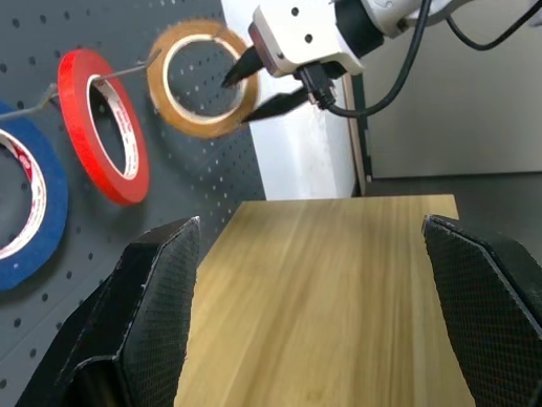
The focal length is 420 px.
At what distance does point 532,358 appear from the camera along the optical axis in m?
0.062

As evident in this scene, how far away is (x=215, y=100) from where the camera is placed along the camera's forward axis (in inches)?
20.93

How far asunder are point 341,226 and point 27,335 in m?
0.340

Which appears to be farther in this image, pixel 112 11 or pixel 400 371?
pixel 112 11

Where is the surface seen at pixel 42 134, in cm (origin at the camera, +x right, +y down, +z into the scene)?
(-14.9, -4.5, 26.8)

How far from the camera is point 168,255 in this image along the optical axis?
81 millimetres

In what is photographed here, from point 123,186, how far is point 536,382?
0.903 feet

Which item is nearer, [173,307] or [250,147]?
[173,307]

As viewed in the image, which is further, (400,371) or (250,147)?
(250,147)

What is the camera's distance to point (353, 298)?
1.261ft

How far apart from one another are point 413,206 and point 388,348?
0.240 m

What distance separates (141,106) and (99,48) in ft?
0.210

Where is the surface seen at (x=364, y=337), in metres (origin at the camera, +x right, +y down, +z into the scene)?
(0.077, 0.110, 0.342)

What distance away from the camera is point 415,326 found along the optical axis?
1.116 ft

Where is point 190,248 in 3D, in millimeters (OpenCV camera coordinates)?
(-19, 11, 98)

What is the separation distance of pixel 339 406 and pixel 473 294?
24.7 centimetres

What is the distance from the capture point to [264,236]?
507 mm

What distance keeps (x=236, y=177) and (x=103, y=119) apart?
28.2 centimetres

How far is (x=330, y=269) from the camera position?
431 millimetres

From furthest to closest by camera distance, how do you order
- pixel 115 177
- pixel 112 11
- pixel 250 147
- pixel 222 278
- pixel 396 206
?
pixel 250 147, pixel 396 206, pixel 222 278, pixel 112 11, pixel 115 177

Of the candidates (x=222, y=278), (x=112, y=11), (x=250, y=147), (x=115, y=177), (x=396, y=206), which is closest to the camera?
(x=115, y=177)

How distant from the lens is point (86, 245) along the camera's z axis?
0.316 metres

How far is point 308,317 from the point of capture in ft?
1.227
